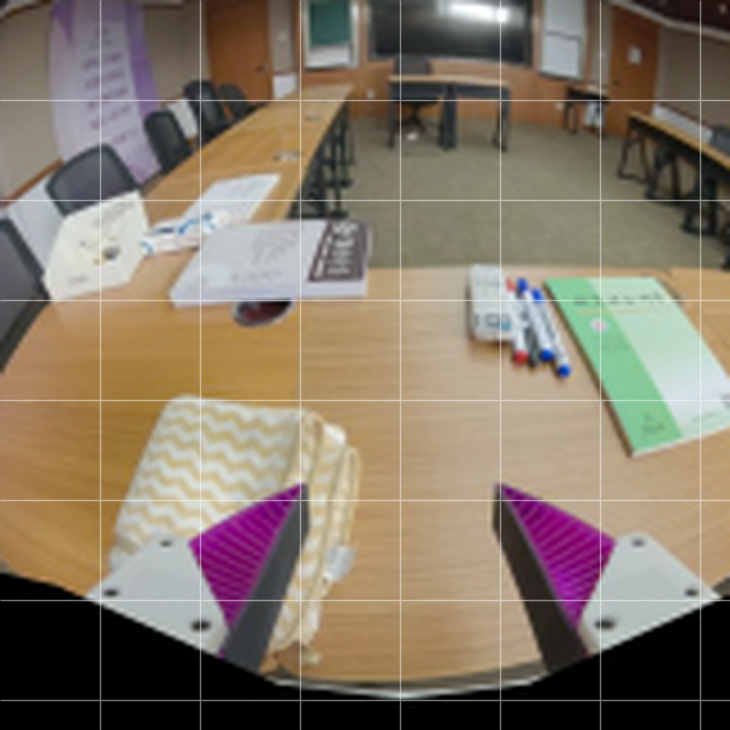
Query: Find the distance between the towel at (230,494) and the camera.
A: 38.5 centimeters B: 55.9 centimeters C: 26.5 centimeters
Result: C
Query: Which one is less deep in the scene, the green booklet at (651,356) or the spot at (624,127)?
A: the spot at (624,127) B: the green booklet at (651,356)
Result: B
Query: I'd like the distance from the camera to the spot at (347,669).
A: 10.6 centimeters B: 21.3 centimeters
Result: B
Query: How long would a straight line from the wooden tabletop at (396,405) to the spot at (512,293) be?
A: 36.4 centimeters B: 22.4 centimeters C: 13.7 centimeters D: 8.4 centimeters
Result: B
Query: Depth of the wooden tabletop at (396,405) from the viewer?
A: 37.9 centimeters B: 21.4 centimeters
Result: A
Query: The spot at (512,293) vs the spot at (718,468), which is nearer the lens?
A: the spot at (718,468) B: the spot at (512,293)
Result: A
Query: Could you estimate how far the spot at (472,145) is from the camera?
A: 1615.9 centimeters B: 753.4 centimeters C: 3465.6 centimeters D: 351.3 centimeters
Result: D
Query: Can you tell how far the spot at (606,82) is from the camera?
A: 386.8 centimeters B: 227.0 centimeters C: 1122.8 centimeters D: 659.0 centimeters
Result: A
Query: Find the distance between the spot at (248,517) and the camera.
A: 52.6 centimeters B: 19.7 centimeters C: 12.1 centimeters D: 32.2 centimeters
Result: C
